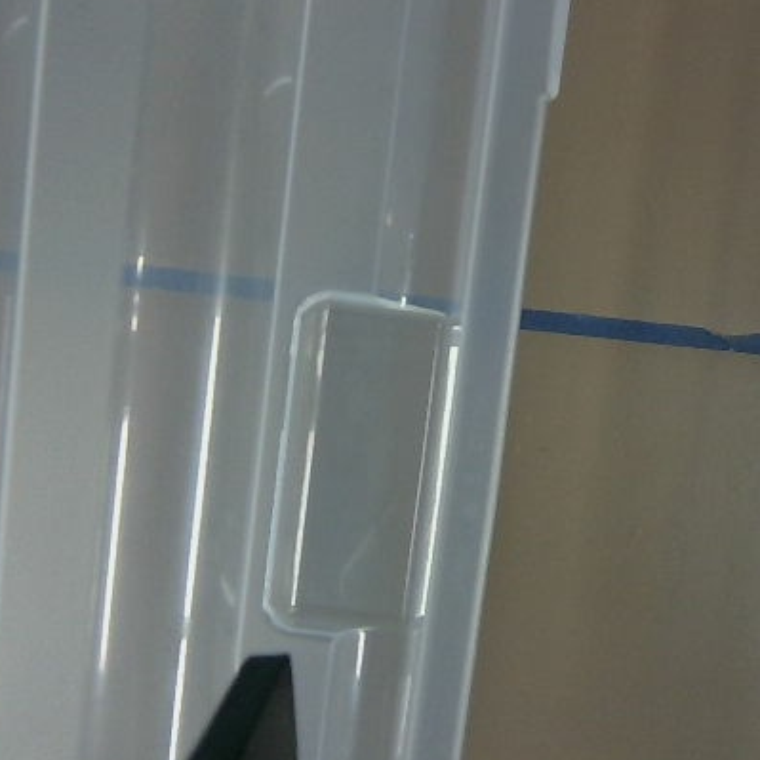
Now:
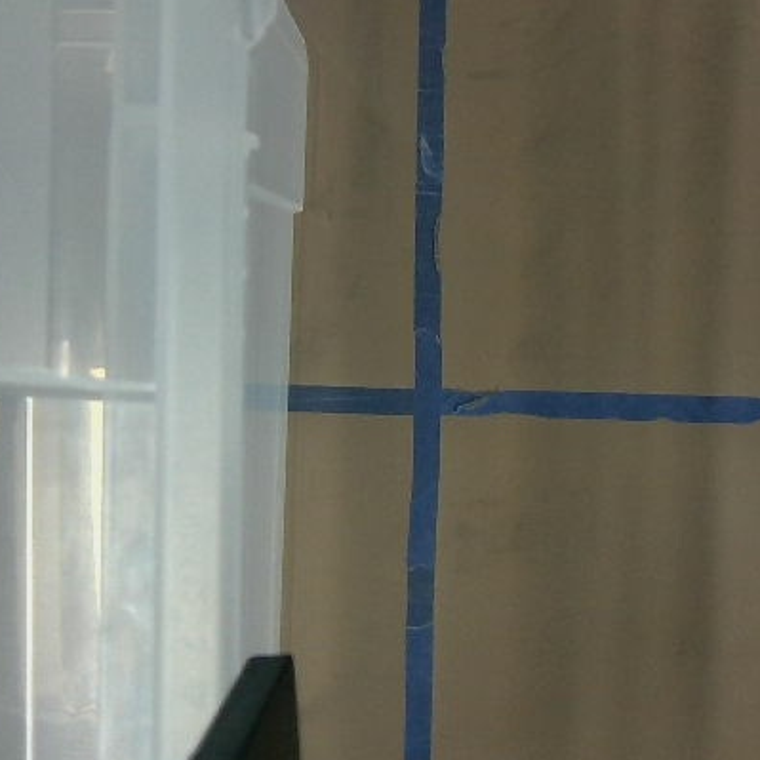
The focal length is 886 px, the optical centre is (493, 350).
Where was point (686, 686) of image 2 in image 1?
[164, 506]
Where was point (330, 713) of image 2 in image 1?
out of view
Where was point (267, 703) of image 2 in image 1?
on the gripper
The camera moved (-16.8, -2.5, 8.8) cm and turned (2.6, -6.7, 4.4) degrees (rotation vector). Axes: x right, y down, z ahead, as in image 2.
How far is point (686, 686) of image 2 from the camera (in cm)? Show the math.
In image 1: (164, 506)
Lens distortion: small
Without the rotation = (164, 506) rotated by (-2.6, 6.7, -4.4) degrees = (289, 562)
Disparity in x = 289 - 686 = -397 px
Pixels from centre = 289 - 493 = -204 px
Depth = (focal length * move right - pixels from centre * move ahead) / disparity = (886 * (-16.8) - (-204) * 8.8) / (-397) = (-14884.8 - (-1795.2)) / (-397) = -13089.6 / (-397) = 33.0 cm
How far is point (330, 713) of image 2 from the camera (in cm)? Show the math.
In image 1: out of view, so can't triangulate
Depth ≈ 33.3 cm
